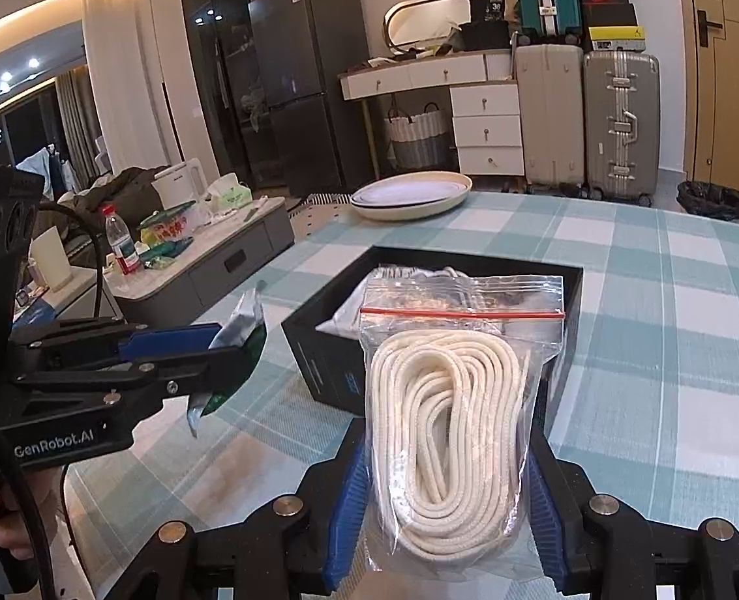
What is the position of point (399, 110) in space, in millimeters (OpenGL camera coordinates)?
(139, 1155, -2244)

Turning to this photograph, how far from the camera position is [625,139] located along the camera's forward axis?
138.5 cm

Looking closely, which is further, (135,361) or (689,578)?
(135,361)

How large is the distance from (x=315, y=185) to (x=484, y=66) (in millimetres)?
1315

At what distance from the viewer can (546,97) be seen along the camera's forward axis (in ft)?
4.970

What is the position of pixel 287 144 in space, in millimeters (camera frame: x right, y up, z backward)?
(-568, 1011, -2462)

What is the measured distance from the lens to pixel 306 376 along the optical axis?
0.290 meters

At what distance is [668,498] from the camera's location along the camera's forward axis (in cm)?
15.8

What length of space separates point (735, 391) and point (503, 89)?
1811 mm

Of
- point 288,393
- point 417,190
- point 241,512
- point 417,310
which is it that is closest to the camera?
point 417,310

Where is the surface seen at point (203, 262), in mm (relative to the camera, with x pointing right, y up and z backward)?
(-445, 103, -1004)

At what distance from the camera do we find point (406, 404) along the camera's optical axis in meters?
0.118

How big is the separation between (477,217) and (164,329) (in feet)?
1.514

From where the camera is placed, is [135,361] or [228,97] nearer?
[135,361]

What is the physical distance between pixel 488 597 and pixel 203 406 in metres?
0.164

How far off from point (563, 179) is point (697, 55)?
111.0 centimetres

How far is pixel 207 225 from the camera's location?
121.6 cm

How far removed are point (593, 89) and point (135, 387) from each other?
186.8 cm

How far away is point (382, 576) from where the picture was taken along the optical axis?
174 mm

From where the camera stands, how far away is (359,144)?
2.344 metres

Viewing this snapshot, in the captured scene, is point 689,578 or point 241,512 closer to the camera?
point 689,578

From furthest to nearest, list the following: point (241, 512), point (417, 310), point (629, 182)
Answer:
1. point (629, 182)
2. point (241, 512)
3. point (417, 310)

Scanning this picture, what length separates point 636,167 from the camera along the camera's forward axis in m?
1.422
